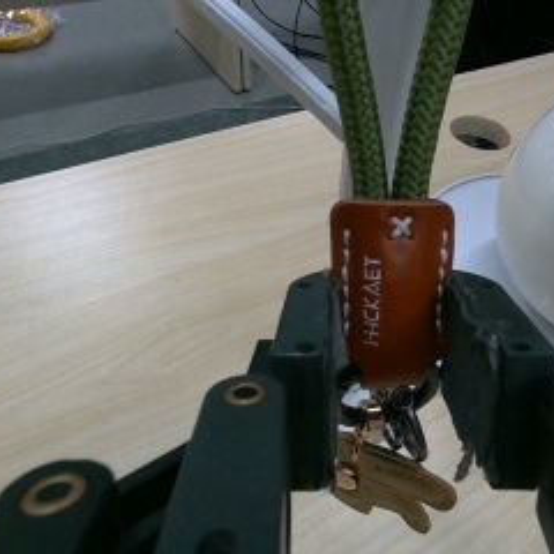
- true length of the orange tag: 3.4 centimeters
